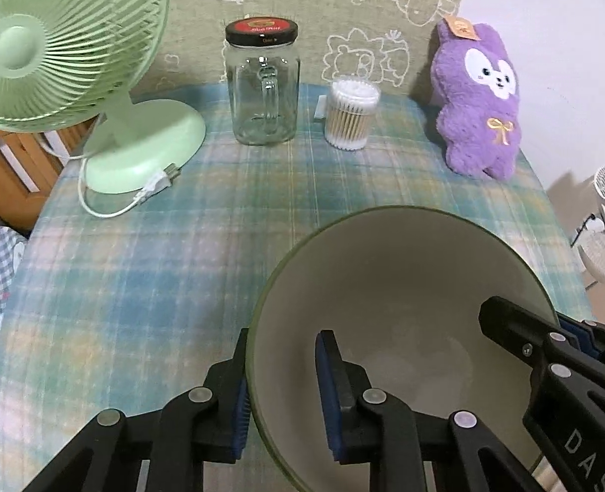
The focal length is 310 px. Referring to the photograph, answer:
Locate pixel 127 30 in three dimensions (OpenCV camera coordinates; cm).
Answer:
(-11.6, -15.1, 14.4)

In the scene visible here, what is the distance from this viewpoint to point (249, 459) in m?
0.176

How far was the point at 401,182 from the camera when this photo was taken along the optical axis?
12.90 inches

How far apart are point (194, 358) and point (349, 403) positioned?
0.570ft

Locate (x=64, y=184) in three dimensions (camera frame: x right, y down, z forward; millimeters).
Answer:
(-304, -83, 297)

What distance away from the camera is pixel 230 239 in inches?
10.70

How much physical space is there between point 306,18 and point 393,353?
0.395 meters

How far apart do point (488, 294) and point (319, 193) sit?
212mm

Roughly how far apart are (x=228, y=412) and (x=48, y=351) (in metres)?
0.250

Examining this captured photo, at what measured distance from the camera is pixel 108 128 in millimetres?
321

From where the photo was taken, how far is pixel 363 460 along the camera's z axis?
6.4 cm

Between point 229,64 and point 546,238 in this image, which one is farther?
point 546,238

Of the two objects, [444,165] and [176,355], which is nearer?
[176,355]

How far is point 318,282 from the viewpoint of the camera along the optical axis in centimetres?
12.3

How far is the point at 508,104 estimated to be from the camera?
0.289m

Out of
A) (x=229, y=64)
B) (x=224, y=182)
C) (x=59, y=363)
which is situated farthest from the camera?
(x=224, y=182)

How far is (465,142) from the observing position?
322 mm

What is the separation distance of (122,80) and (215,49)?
0.702ft

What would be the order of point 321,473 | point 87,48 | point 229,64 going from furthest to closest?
point 229,64, point 87,48, point 321,473

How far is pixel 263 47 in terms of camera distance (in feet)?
0.774

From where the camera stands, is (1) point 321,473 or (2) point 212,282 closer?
(1) point 321,473

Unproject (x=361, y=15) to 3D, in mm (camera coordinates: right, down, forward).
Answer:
(82, -305, 312)

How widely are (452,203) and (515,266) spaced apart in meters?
0.230
